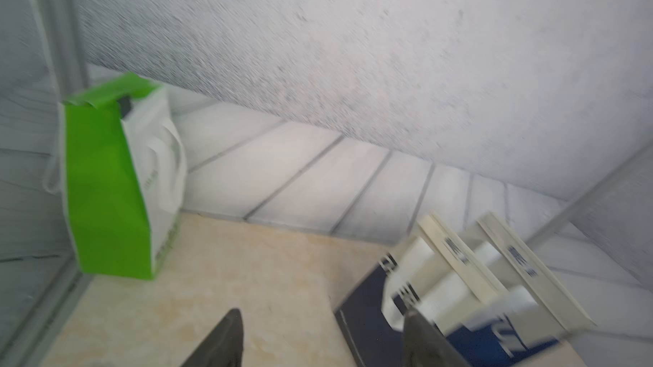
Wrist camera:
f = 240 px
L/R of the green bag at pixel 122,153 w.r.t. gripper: left
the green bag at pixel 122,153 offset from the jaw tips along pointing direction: 0.19m
